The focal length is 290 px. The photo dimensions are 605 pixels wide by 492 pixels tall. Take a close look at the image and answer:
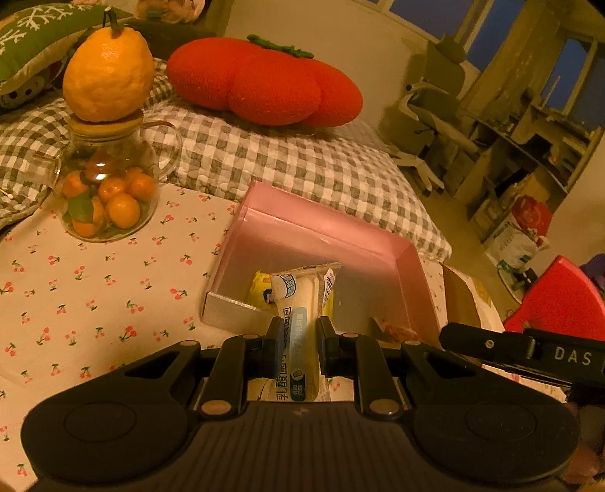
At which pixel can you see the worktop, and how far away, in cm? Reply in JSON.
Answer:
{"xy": [91, 288], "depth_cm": 21.5}

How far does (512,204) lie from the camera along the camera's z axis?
1.432 meters

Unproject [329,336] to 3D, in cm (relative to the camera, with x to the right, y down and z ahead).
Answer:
(1.1, 3.7, 11.2)

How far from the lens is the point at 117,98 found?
0.184m

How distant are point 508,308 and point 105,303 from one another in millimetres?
1647

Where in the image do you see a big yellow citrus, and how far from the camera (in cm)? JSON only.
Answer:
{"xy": [107, 77], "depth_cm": 16.3}

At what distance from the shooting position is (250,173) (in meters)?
0.385

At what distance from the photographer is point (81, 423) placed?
40 millimetres

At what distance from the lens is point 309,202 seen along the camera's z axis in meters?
0.379

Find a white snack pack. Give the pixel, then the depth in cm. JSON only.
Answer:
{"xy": [298, 303], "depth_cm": 14.8}

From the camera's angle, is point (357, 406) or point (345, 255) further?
point (345, 255)

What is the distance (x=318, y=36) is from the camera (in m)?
1.665

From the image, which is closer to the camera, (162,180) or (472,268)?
(162,180)

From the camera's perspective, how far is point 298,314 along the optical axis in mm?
145

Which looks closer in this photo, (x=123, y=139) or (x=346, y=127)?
(x=123, y=139)

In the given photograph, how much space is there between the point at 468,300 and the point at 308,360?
438 mm

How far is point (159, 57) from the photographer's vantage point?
585mm

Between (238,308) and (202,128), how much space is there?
0.278m

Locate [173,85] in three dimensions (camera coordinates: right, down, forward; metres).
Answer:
(-0.201, -0.254, 0.362)

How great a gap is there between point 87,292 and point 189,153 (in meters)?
0.225

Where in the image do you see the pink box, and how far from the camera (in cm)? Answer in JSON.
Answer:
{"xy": [325, 234], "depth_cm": 40.8}
